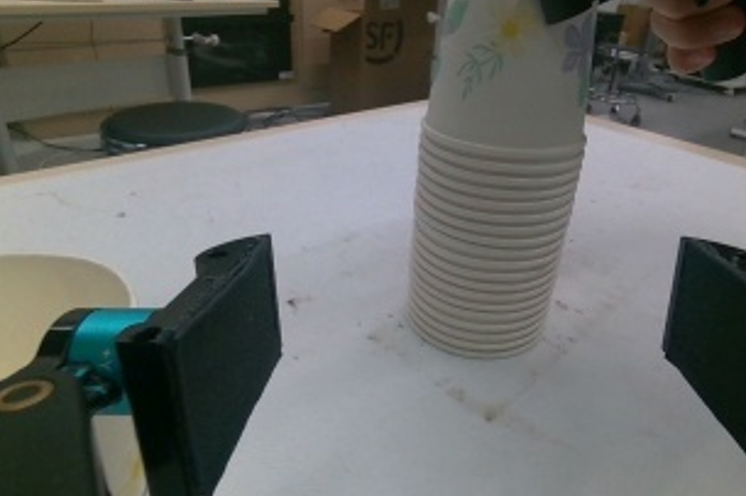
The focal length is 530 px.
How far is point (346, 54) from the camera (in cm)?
259.5
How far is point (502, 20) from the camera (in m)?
0.188
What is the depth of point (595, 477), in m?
0.197
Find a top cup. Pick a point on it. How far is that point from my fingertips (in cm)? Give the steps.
Where the fingertips would meet: pixel (471, 295), depth: about 11.4 cm
Top cup: pixel (514, 72), depth: about 19.3 cm
Ahead = object depth - fingertip depth = 19.3 - 11.4 = 7.9 cm
Right of the fingertips: about 2.3 cm
Down from the fingertips: about -7.6 cm
Total distance = sqrt(ahead^2 + right^2 + down^2) = sqrt(7.9^2 + 2.3^2 + (-7.6)^2) = 11.2 cm
